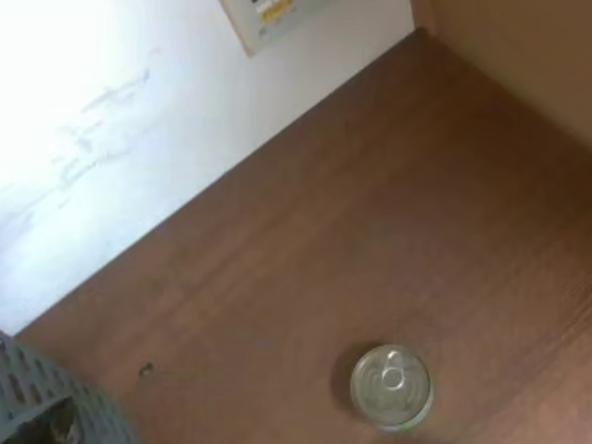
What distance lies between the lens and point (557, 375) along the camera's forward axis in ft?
1.689

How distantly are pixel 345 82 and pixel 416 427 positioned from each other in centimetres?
43.5

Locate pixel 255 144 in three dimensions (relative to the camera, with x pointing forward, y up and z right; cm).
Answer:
(72.8, 9.6, -4.7)

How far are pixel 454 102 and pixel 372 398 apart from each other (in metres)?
0.372

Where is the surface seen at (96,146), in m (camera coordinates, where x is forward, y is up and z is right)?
(0.599, 0.074, -0.190)

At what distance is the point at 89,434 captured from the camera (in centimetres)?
48.9

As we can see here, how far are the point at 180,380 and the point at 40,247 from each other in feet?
0.664

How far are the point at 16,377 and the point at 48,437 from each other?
348mm

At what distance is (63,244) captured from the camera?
0.661 m

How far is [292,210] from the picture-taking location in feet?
2.235

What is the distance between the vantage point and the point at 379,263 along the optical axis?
0.620 m

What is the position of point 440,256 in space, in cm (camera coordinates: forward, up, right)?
(60.3, -3.7, 15.5)

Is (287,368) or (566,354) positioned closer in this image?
(566,354)

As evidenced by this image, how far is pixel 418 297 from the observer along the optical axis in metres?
0.590

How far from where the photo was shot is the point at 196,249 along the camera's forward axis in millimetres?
693

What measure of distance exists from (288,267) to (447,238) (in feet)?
0.581

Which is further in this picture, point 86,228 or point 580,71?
point 86,228

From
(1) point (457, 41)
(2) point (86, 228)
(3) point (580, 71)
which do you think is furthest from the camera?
(1) point (457, 41)

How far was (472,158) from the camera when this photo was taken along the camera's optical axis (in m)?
0.647

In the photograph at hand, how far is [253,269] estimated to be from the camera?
2.167 ft

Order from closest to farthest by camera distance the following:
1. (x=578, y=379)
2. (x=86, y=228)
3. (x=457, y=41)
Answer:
(x=578, y=379) < (x=86, y=228) < (x=457, y=41)

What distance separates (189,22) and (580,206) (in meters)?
0.439

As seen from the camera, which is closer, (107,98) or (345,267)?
(107,98)
